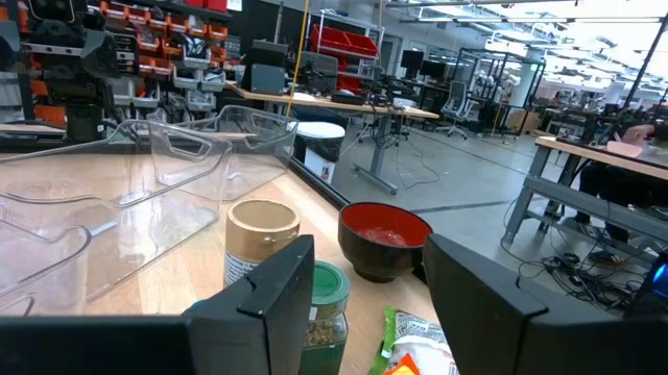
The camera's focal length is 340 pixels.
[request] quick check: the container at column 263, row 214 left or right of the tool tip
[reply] Left.
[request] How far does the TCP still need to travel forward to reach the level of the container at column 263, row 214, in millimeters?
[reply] 165 mm along the approach axis.
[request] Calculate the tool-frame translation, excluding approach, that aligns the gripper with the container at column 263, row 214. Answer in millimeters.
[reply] Move 72 mm left and 64 mm down.
